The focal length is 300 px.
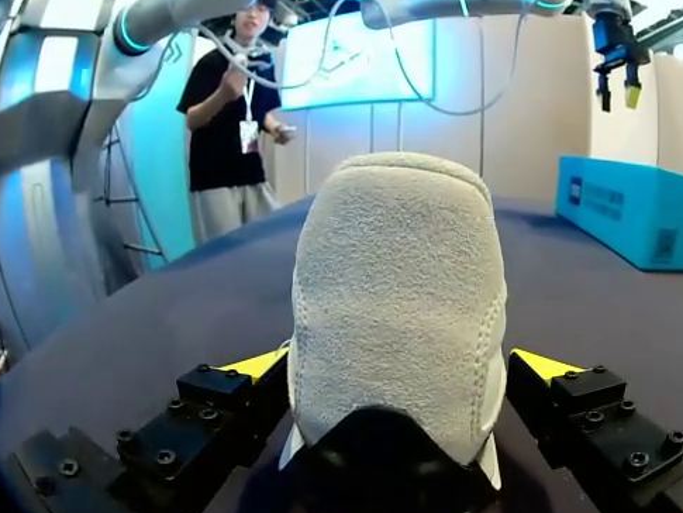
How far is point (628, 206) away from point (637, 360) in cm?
28.5

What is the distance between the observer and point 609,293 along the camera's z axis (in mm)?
207

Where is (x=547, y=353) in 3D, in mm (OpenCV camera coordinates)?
(135, 68, 157)

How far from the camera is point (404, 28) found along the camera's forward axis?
1.30 metres

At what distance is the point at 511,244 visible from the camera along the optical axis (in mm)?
367

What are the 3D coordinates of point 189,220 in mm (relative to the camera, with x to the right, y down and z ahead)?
(-1360, -296, 2368)

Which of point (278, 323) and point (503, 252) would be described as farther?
point (503, 252)

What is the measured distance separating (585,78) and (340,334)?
1862 millimetres

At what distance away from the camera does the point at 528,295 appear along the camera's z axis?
23.3 cm

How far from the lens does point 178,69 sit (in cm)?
187.1

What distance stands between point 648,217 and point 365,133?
1.77 m

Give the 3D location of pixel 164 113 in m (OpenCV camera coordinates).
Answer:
(-1.518, -1.107, 1.906)

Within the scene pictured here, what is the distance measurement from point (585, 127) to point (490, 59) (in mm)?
732

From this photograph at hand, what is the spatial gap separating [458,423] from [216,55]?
126.8 centimetres

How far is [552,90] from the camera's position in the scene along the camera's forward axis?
3.825ft

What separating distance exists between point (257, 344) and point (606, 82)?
25.93 inches

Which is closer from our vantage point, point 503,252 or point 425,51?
point 503,252

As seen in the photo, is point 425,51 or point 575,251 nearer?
point 575,251

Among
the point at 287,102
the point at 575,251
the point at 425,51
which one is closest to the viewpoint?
the point at 575,251

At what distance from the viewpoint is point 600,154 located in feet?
3.58

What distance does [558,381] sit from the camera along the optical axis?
0.06 m

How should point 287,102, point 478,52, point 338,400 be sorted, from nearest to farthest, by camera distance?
point 338,400 < point 478,52 < point 287,102

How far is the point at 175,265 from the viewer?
14.06 inches
